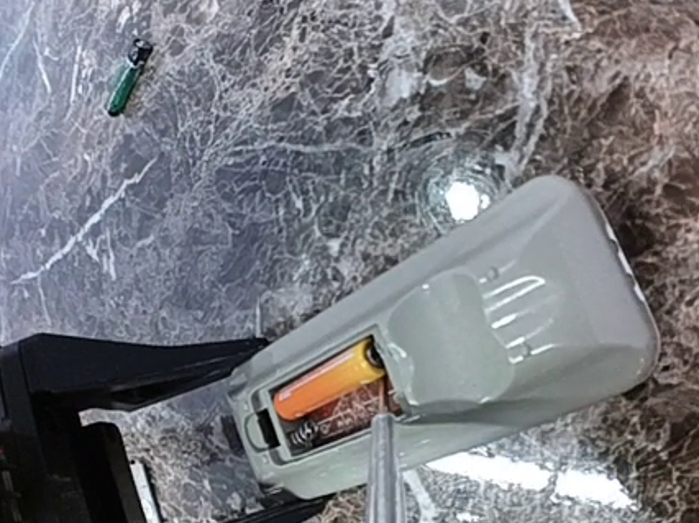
Which object has the greater depth, the spot at x=102, y=309 or the spot at x=327, y=441? Answer: the spot at x=102, y=309
Any idea how far the spot at x=327, y=441 is from the spot at x=609, y=407, in millimetres? Answer: roughly 77 mm
What's the distance between the spot at x=61, y=364 and the spot at x=102, y=309, in millimetres? Answer: roughly 145 mm
The spot at x=509, y=320 to the spot at x=332, y=15, how far, in millimetres? Answer: roughly 117 mm
Could you estimate how far the spot at x=332, y=15 is from the camera, in millimetres? Answer: roughly 171 mm
How far away from the viewer does the spot at x=509, y=320 sit, in millimetres? Answer: roughly 110 mm
